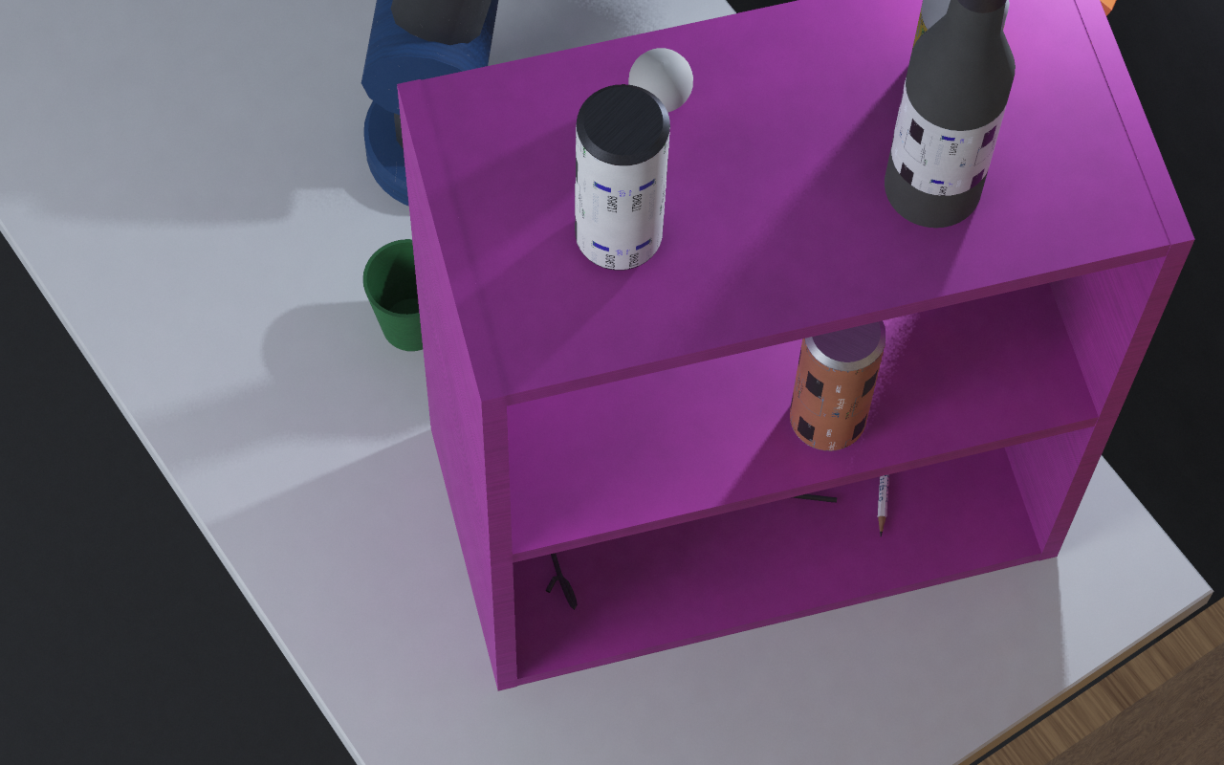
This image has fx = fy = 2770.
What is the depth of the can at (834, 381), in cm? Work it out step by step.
Physical size ≈ 5.1 cm
Edge pixels: (796, 374), (873, 389)
Size in the image = √((873 - 796)² + (389 - 374)²) = 78 px
Depth = focal length × physical size / size in the image = 2770 × 5.1 / 78 = 181.1 cm
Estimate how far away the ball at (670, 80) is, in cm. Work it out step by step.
Physical size ≈ 3.9 cm
Edge pixels: (637, 57), (689, 94)
Size in the image = √((689 - 637)² + (94 - 57)²) = 64 px
Depth = focal length × physical size / size in the image = 2770 × 3.9 / 64 = 168.8 cm
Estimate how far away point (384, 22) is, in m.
2.106
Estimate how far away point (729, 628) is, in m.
2.106
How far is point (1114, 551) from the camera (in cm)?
215.5
